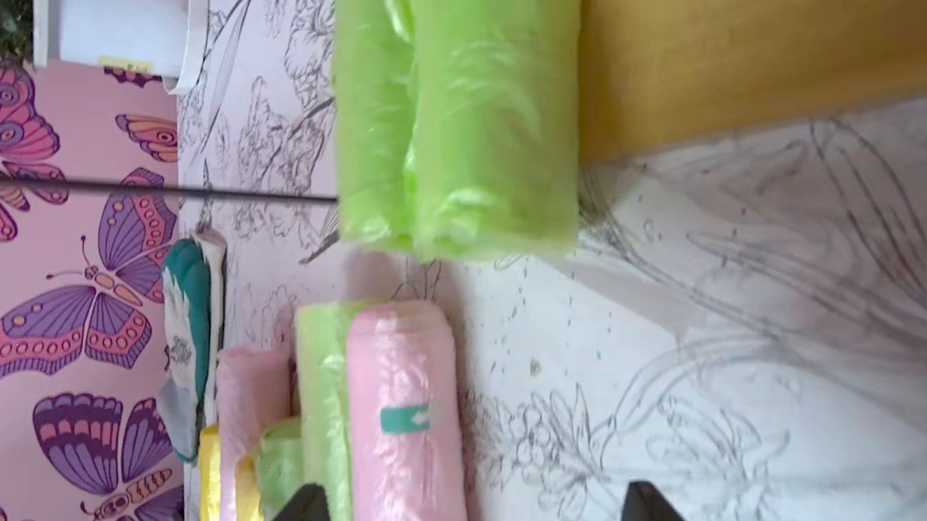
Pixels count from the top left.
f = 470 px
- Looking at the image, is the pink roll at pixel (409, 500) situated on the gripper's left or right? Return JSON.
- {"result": "left"}
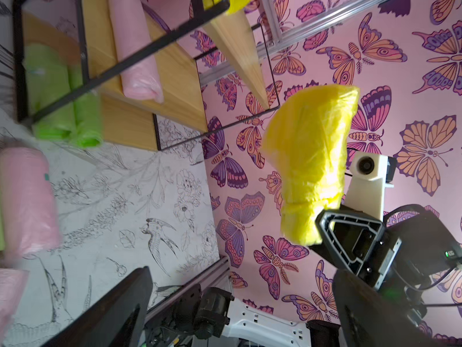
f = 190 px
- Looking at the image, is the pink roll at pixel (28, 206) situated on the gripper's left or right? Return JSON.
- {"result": "left"}
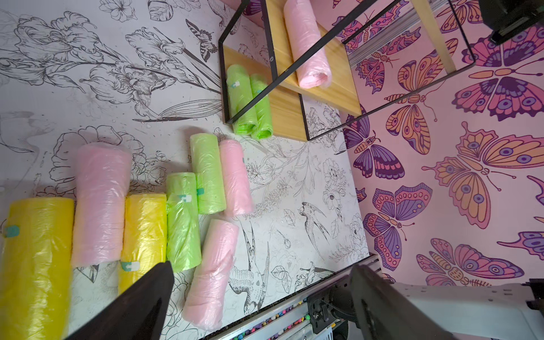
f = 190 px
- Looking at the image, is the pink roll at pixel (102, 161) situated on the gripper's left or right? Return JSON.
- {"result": "left"}
